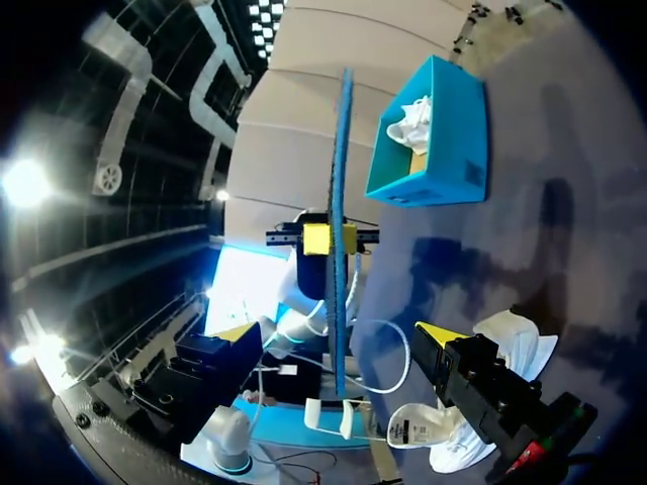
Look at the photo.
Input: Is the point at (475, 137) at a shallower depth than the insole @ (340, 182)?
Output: No.
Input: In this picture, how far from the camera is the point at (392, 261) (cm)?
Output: Approximately 70.1 cm.
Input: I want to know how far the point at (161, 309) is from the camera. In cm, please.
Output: Approximately 352.5 cm.
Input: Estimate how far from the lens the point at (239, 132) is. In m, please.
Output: Approximately 1.527 m.
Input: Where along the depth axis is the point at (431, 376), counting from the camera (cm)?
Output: Approximately 8.0 cm.
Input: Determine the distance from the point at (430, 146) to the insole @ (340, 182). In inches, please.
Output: Approximately 9.8 in.
